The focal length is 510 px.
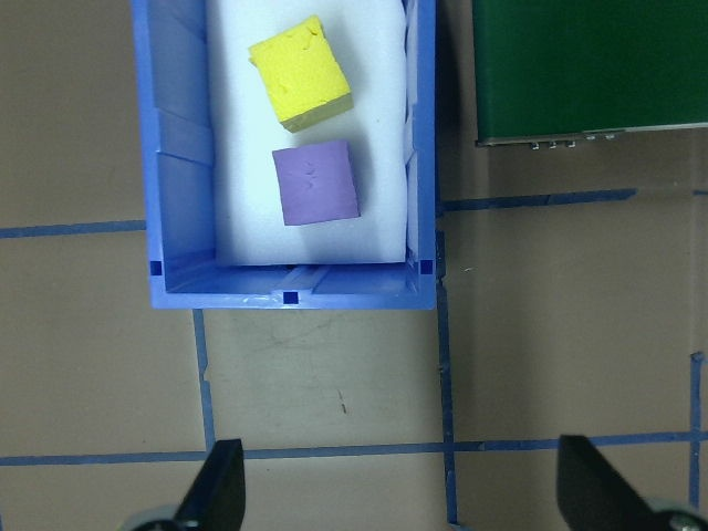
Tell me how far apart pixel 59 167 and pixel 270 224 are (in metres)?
0.233

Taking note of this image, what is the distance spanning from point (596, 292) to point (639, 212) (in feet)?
0.273

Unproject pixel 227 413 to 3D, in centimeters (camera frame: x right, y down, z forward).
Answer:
(-13.5, 15.1, 52.6)

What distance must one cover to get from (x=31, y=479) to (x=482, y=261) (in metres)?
0.532

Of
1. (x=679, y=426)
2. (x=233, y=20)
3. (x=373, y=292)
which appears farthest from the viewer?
(x=679, y=426)

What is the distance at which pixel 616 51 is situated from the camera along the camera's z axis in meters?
0.397

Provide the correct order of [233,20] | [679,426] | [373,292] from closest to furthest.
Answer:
[373,292] → [233,20] → [679,426]

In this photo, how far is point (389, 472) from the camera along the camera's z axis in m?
0.520

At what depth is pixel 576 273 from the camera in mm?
485

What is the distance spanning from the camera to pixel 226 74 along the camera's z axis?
454 millimetres

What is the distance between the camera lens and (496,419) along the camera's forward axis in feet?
1.660

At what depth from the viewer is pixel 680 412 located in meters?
0.492

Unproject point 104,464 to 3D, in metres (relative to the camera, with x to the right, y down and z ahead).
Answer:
(-0.270, 0.211, 0.543)

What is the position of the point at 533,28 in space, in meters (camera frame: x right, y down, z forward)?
(0.137, -0.186, 0.400)

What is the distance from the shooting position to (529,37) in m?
0.401

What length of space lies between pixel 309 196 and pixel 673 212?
0.336 m

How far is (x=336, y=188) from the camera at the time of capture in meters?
0.411

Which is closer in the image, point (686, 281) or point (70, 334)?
point (686, 281)

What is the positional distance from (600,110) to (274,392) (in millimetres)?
390

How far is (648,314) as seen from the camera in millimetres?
485

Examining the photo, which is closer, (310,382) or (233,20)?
(233,20)

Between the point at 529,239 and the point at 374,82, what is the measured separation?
0.204 metres
